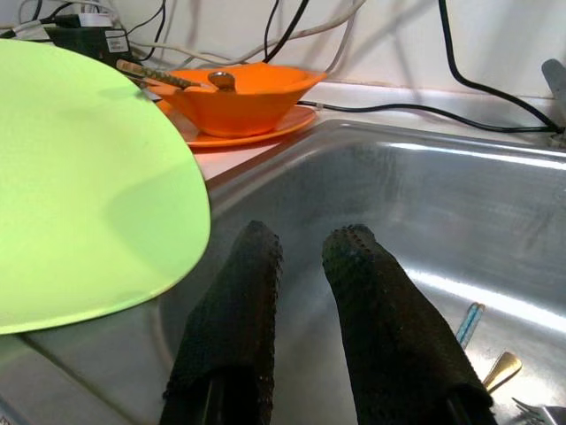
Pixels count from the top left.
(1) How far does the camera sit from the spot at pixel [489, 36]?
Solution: 400 mm
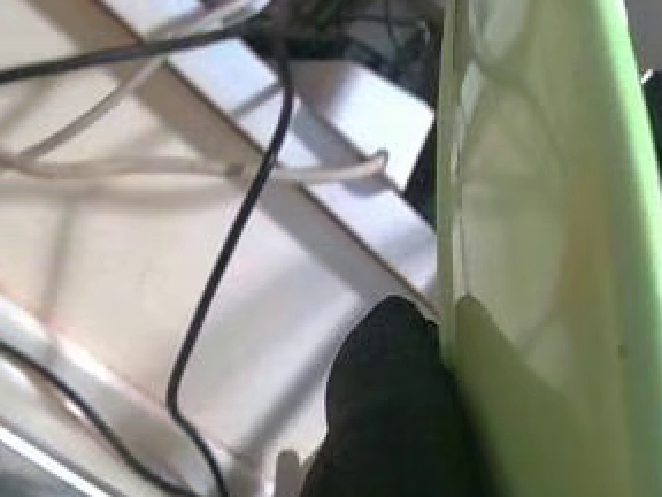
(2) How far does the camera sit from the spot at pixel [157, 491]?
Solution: 578 mm
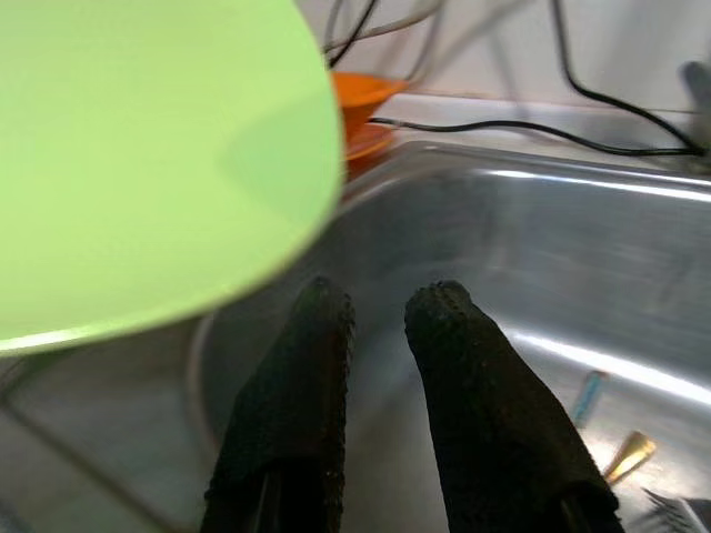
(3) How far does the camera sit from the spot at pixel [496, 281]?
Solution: 413 mm
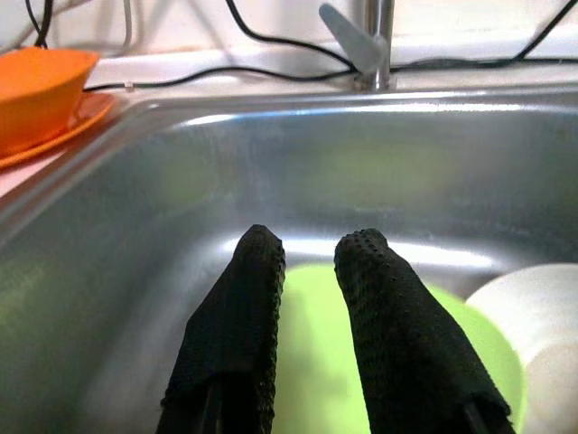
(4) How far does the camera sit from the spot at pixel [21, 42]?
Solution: 455 mm
